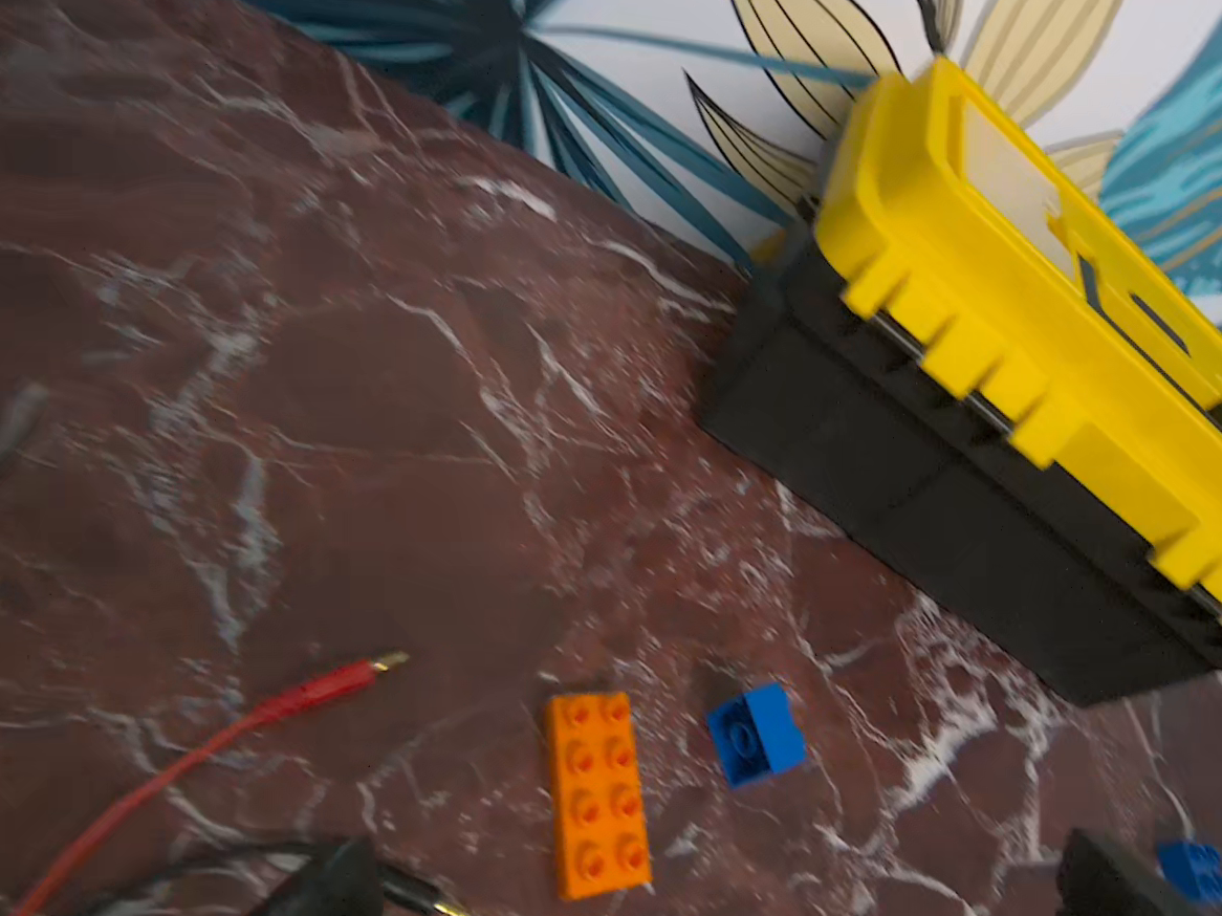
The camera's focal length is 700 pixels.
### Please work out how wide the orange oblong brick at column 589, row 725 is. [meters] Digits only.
0.032

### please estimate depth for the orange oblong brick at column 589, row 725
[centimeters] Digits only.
26.9

